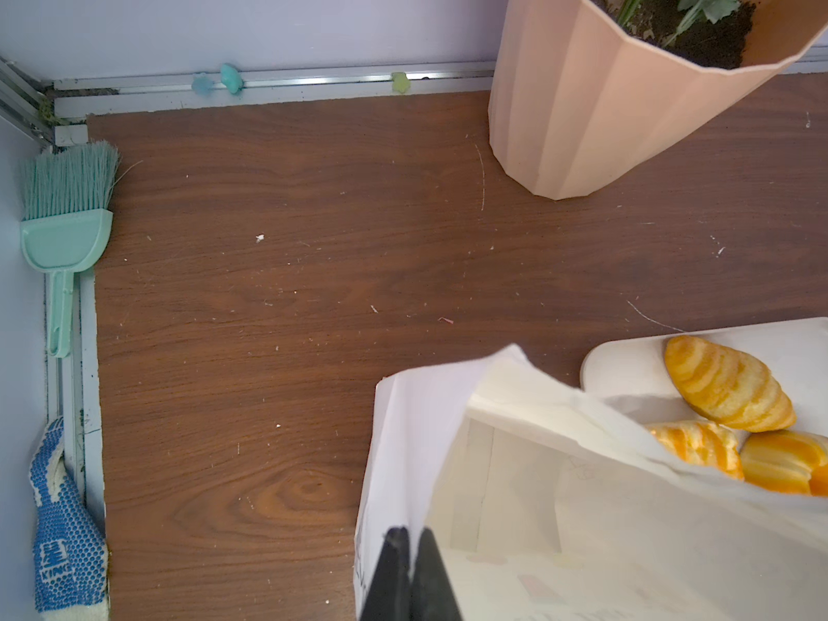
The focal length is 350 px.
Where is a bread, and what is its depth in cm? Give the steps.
Position in the image: (726, 384)
Endpoints: (718, 422), (741, 352)
Span in pixels = sqrt((741 - 718)**2 + (422 - 352)**2) = 74 px
Real span ~ 6.3 cm
Distance = focal length * real span / span in pixels = 350 * 6.3 / 74 = 29.8 cm
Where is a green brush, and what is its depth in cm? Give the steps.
Position in the image: (68, 182)
Endpoints: (48, 352), (72, 147)
Span in pixels = sqrt((72 - 48)**2 + (352 - 147)**2) = 206 px
Real span ~ 19.6 cm
Distance = focal length * real span / span in pixels = 350 * 19.6 / 206 = 33.3 cm
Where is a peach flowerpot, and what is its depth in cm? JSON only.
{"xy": [595, 100], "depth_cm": 23.3}
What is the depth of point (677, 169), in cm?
40.0
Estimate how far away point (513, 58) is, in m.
0.27
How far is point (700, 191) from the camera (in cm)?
39.8
